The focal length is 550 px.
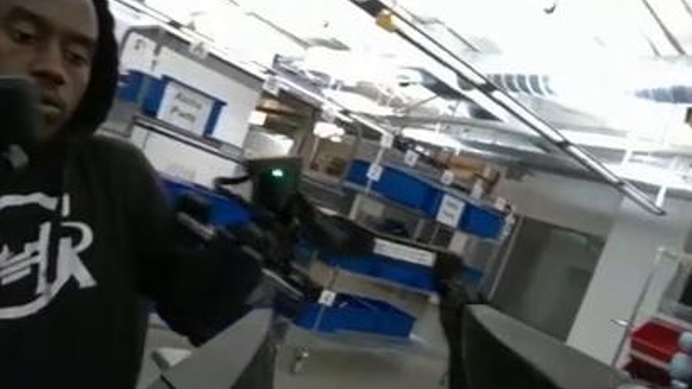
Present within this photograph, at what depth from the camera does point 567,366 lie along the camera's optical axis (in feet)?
0.255

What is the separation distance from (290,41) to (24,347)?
4833mm

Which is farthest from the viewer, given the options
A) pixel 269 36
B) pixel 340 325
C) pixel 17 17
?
pixel 269 36

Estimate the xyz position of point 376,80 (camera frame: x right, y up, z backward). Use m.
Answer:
(0.268, 1.035, -5.121)

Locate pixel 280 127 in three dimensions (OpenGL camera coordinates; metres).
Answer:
(-0.552, 0.544, -4.544)

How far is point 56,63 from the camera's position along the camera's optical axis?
1.934 feet

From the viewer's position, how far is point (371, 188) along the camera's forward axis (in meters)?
3.798

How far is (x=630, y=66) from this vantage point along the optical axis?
414.5 centimetres

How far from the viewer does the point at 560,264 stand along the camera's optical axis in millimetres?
5330

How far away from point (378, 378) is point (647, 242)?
2860 millimetres

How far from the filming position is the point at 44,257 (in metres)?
0.568

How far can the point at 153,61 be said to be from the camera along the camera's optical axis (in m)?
2.861

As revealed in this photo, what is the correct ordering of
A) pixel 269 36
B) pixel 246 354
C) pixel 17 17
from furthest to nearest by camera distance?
pixel 269 36 > pixel 17 17 > pixel 246 354

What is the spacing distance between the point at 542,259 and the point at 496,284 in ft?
1.622

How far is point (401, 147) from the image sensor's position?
3.980 metres

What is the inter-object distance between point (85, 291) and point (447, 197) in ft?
11.489

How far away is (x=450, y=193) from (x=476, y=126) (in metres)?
1.584

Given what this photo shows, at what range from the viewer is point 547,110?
4939 mm

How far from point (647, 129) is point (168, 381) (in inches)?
213.42

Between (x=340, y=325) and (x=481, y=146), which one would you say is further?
(x=481, y=146)

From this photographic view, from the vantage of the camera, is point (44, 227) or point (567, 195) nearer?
point (44, 227)

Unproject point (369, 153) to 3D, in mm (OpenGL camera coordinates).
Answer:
(155, 278, -3821)
